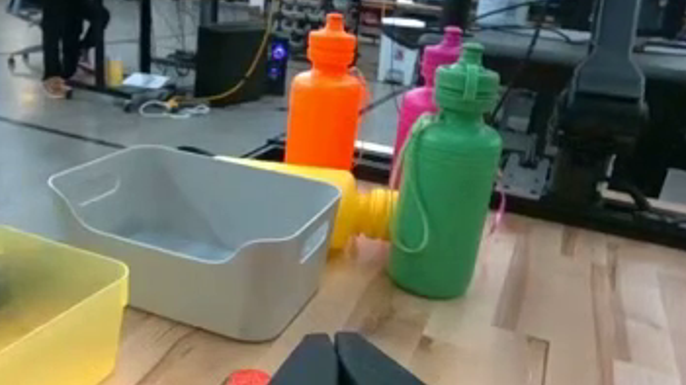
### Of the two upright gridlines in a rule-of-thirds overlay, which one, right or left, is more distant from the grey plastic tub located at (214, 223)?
Right.

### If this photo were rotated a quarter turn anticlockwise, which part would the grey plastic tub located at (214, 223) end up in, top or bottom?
Bottom.

